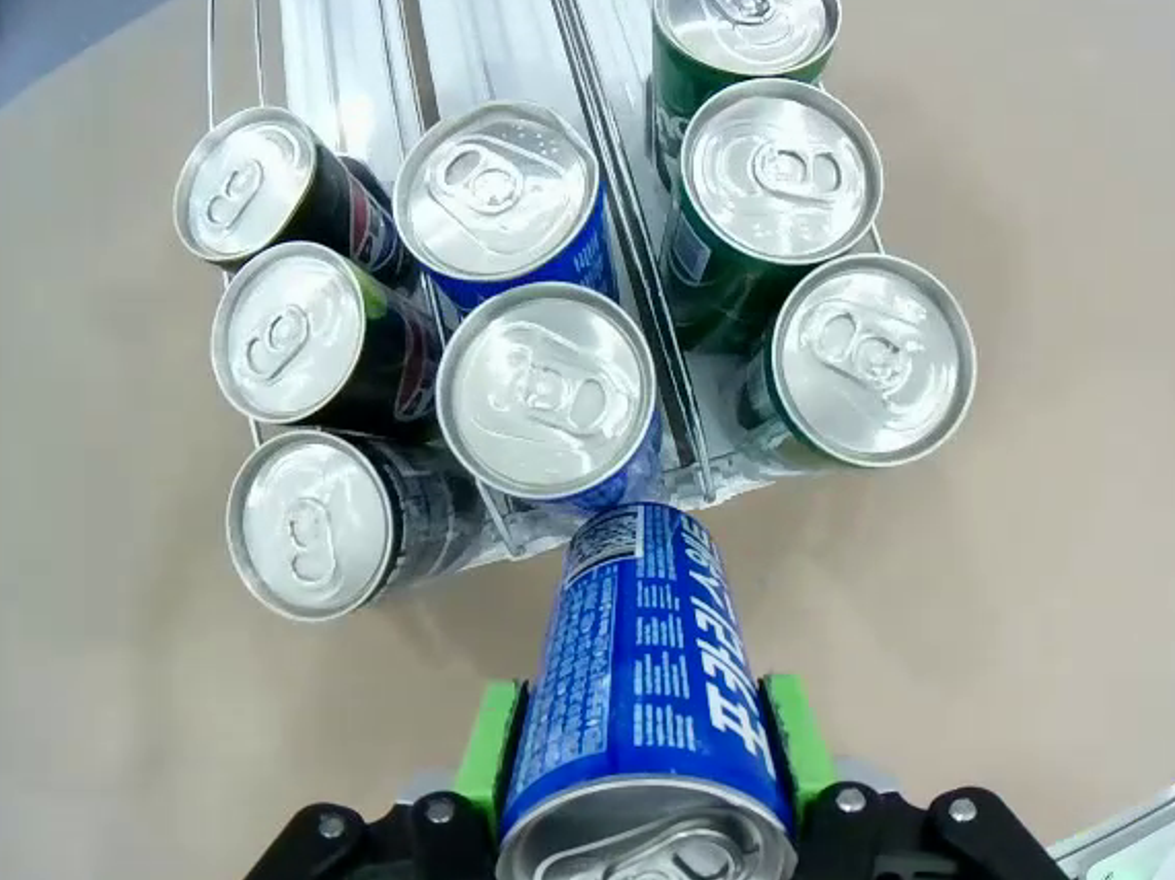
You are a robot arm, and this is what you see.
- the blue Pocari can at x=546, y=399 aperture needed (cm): 5
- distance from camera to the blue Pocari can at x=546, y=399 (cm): 17
